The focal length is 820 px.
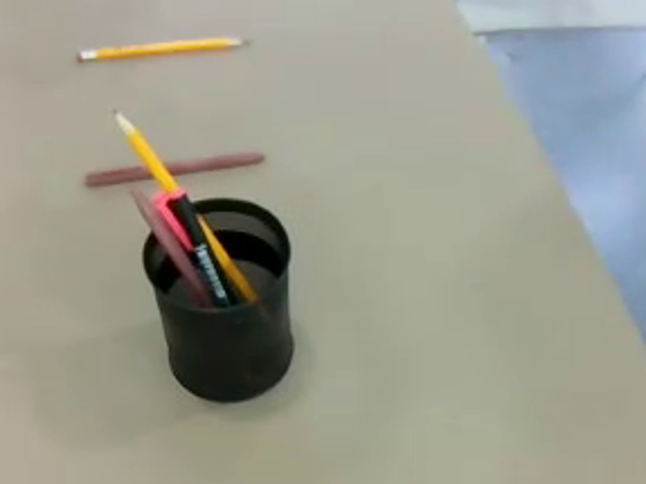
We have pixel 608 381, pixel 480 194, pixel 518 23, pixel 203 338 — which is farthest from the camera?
pixel 518 23

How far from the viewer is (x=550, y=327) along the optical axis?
21.42 inches

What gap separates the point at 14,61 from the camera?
0.736m

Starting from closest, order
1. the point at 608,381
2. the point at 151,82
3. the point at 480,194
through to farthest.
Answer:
the point at 608,381, the point at 480,194, the point at 151,82

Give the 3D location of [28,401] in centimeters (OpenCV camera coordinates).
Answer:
(-19.1, 9.9, 49.9)

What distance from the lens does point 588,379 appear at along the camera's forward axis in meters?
0.516

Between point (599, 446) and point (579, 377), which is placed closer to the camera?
point (599, 446)

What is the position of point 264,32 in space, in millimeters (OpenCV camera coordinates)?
(-54, -199, 759)

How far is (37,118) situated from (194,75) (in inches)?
5.62

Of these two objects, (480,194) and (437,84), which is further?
(437,84)

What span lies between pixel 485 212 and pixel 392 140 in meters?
0.102

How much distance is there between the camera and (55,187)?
624mm

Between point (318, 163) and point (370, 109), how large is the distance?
80 mm

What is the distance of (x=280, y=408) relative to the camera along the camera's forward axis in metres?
0.499

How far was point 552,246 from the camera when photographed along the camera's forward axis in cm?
59.2

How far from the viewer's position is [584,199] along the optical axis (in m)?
1.982

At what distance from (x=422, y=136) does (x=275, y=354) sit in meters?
0.257

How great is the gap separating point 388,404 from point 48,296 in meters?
0.248

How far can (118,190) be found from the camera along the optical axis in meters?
0.623

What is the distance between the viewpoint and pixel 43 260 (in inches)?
22.68

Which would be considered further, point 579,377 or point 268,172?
point 268,172

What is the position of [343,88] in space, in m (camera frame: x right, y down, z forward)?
(0.017, -0.133, 0.704)

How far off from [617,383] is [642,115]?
1.896 meters
